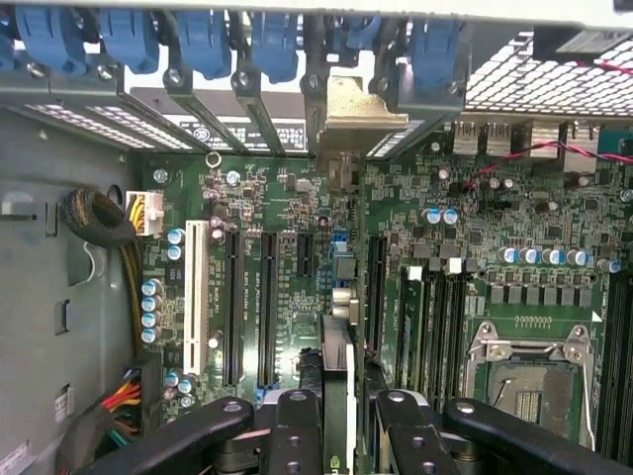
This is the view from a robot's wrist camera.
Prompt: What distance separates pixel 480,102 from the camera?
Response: around 0.175 m

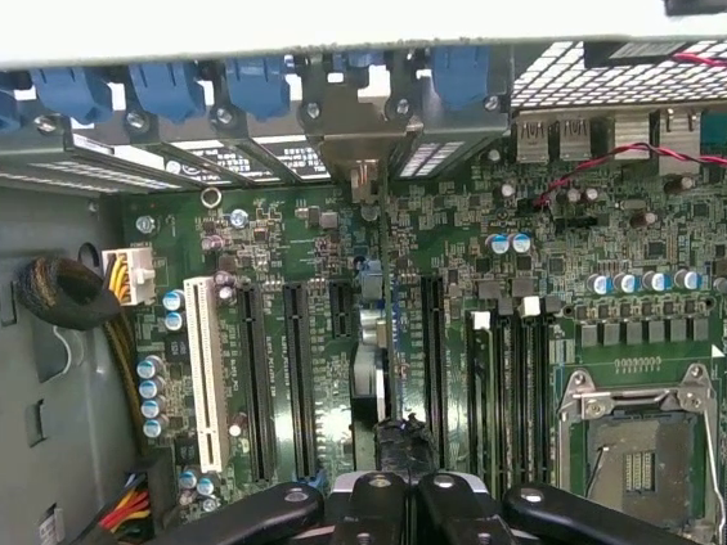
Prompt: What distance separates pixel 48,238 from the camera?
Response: around 0.185 m

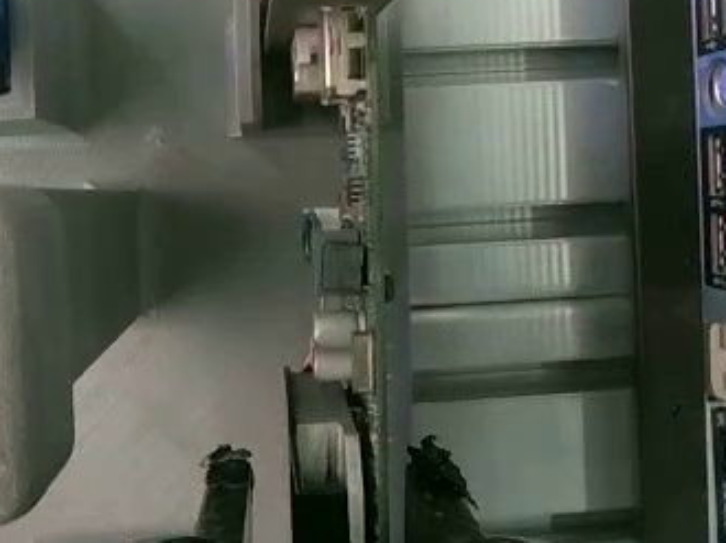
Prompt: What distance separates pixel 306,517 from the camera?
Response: around 0.139 m

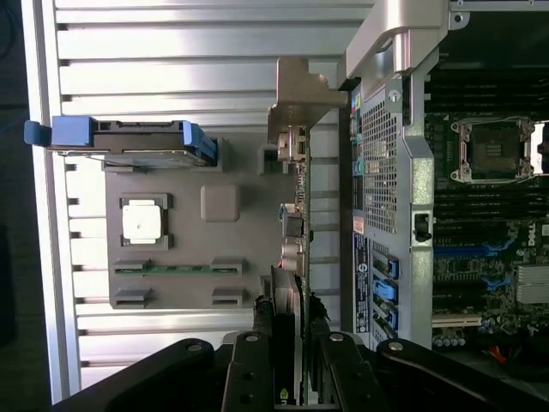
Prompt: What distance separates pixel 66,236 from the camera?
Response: around 0.398 m

